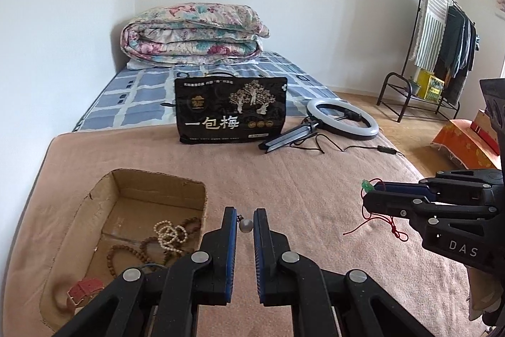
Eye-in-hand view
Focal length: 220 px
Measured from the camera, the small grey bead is 5 inches away.
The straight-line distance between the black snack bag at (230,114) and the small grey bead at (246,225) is 14 inches.
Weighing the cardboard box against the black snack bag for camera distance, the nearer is the cardboard box.
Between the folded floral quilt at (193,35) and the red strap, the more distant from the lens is the folded floral quilt.
